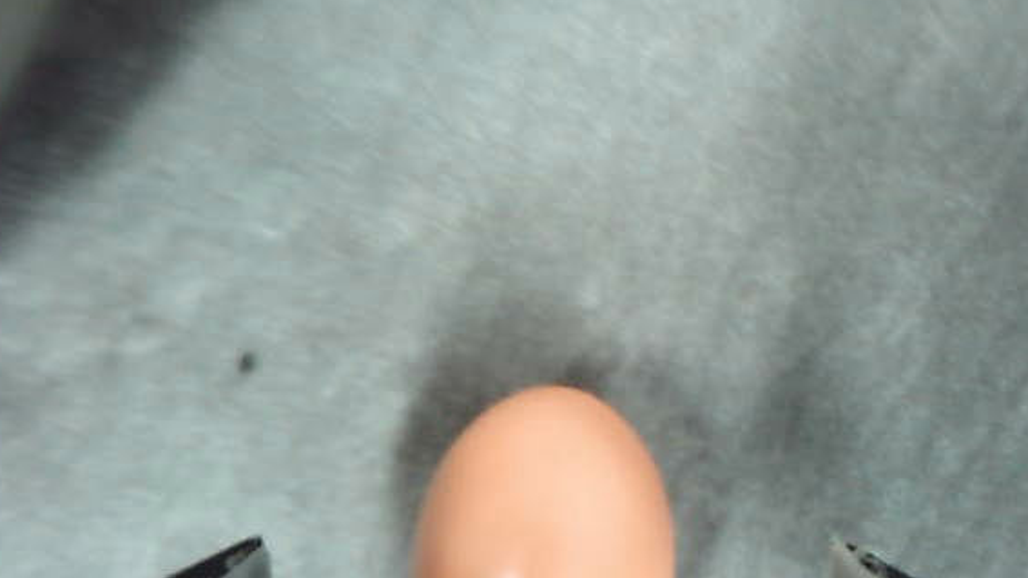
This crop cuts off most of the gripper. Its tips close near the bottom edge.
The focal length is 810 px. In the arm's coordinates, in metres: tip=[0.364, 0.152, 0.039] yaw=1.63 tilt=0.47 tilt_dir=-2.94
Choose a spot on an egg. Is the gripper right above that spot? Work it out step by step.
Egg: at (544, 571)
Where the gripper would land: (566, 560)
Offset right in the picture ≈ -0.002 m
Offset up in the picture ≈ 0.000 m
Picture right, in the arm's axes = (cos(yaw), sin(yaw)) = (cos(1.63), sin(1.63)) = (-0.059, 0.998)
Picture up, in the arm's axes = (-sin(yaw), cos(yaw)) = (-0.998, -0.059)
Move = offset right × picture right + offset up × picture up = -0.002 × (-0.059, 0.998) + 0.000 × (-0.998, -0.059) = (0.000, -0.002) m
Target = tip + move = (0.364, 0.152) + (0.000, -0.002) = (0.364, 0.150) m
Length of the move = √(0.000² + (-0.002)²) = 0.002 m
Lined up (within 0.02 m)? 0.002 < 0.02, so yes
